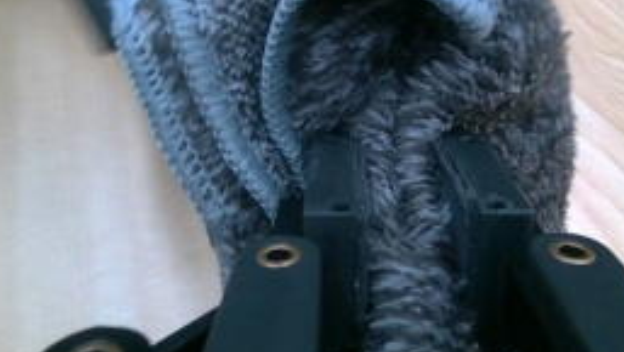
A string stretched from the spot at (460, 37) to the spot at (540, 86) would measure 2.3 cm.
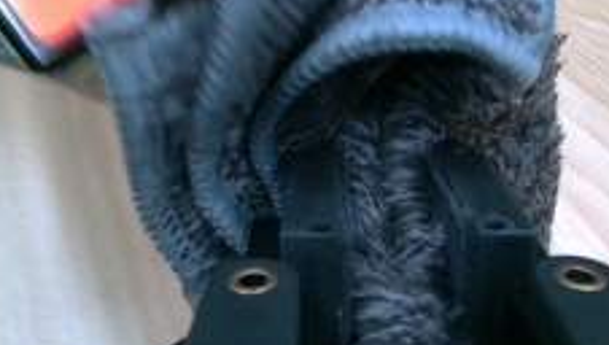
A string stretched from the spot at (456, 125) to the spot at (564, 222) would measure 10.6 cm.
